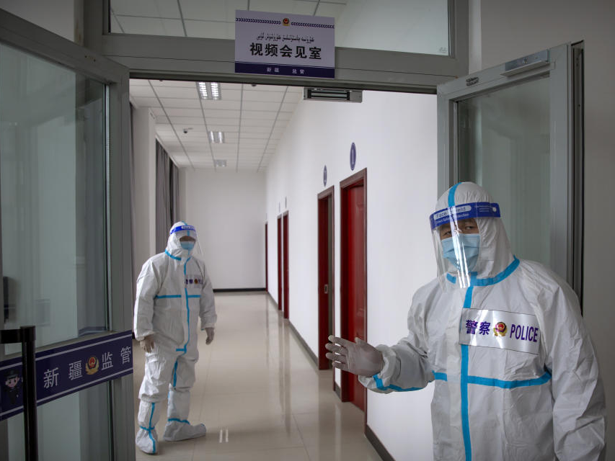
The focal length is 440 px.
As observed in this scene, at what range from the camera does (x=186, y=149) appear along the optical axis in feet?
32.3

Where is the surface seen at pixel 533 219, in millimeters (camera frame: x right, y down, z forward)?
(923, -46, 1821)

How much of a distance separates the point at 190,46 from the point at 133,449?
156 centimetres

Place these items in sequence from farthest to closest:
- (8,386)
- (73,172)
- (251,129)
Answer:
(251,129) → (73,172) → (8,386)

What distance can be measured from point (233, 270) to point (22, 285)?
11761 millimetres

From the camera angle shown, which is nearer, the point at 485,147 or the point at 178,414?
the point at 485,147

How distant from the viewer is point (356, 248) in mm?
4141

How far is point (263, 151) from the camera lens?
33.1 ft

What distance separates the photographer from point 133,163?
6738 millimetres

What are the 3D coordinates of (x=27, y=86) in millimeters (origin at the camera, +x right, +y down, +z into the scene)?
(-900, -462, 1418)

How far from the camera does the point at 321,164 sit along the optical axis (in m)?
5.17

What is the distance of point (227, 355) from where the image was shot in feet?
19.8

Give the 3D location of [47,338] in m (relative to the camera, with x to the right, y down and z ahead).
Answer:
(-0.87, 0.37, 1.49)

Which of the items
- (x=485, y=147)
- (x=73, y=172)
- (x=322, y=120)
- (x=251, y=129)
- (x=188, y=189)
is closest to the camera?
(x=73, y=172)

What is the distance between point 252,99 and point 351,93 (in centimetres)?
453

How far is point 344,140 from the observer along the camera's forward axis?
165 inches

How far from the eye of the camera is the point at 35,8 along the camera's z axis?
164 centimetres

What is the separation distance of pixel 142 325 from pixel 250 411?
4.53 feet

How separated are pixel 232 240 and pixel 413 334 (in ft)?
38.2

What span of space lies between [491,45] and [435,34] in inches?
10.3

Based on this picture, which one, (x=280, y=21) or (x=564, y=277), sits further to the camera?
(x=280, y=21)

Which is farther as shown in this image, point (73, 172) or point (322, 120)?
point (322, 120)

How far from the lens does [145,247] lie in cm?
682
